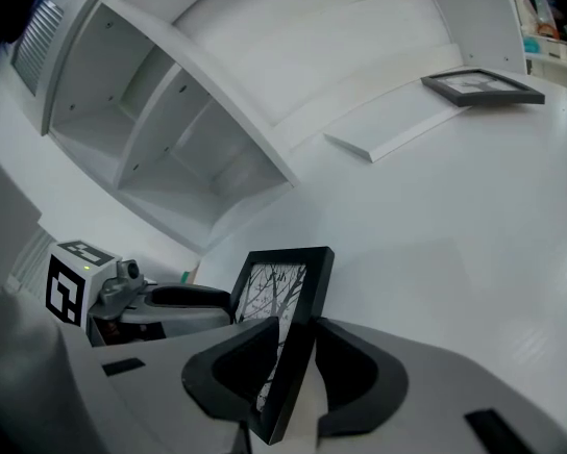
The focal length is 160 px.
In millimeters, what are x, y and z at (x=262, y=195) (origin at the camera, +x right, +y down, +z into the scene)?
(-43, -64, 317)

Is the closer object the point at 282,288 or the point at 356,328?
the point at 356,328

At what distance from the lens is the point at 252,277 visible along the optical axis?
0.162 meters

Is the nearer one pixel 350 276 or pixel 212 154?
pixel 350 276

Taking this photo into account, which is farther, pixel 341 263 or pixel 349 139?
pixel 349 139

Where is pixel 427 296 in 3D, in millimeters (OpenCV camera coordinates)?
(88, 41, 68)

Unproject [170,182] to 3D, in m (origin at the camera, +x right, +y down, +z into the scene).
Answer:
(-0.296, -0.119, 0.366)

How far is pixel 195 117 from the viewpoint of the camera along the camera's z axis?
36.9 cm

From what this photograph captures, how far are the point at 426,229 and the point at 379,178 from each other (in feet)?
0.269

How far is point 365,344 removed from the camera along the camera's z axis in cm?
5.8

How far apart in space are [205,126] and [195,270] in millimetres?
591

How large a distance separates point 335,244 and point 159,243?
2.793ft

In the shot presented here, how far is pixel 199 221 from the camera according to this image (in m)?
0.392

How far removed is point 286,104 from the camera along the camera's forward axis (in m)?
0.371

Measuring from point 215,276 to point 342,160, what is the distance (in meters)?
0.285

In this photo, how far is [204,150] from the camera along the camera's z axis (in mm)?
439

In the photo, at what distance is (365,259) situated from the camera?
11.3 centimetres

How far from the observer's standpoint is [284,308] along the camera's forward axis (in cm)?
12.2

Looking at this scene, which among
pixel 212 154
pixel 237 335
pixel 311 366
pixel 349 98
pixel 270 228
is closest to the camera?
pixel 237 335

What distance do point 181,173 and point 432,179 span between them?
0.544 m

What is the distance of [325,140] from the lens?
317 millimetres

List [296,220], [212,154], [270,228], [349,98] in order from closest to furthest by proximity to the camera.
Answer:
[296,220] < [270,228] < [349,98] < [212,154]
